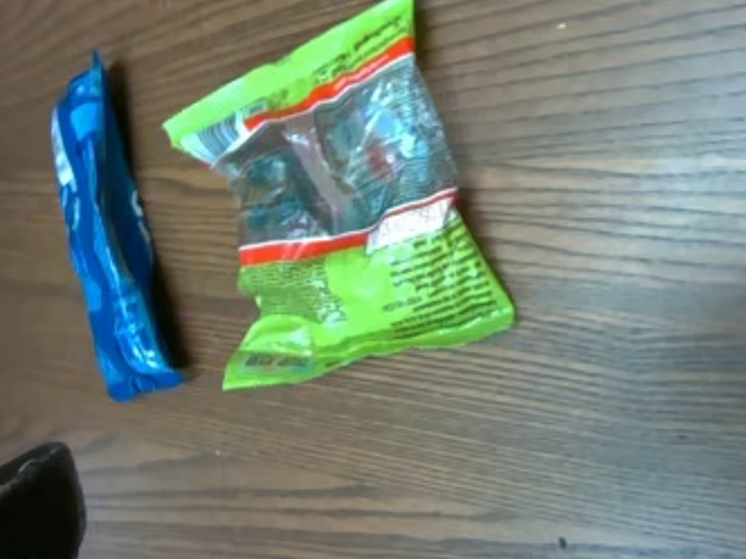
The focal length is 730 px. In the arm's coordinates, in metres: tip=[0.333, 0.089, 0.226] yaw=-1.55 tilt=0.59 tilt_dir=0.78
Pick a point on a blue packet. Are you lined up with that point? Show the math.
Blue packet: pixel (113, 257)
Going straight down, the gripper lands at: (651, 296)
Error right in the picture: about -0.280 m
Error up in the picture: about 0.008 m
Picture right, in the arm's axes = (cos(yaw), sin(yaw)) = (cos(-1.55), sin(-1.55)) = (0.021, -1.000)
Picture up, in the arm's axes = (-sin(yaw), cos(yaw)) = (1.000, 0.021)
Move = error right * picture right + error up * picture up = -0.280 * (0.021, -1.000) + 0.008 * (1.000, 0.021) = (0.002, 0.280) m
Target = tip + move = (0.333, 0.089) + (0.002, 0.280) = (0.335, 0.369) m
Distance to move = sqrt(0.002^2 + 0.280^2) = 0.280 m
Lined up (within 0.02 m)? 0.280 >= 0.02, so no
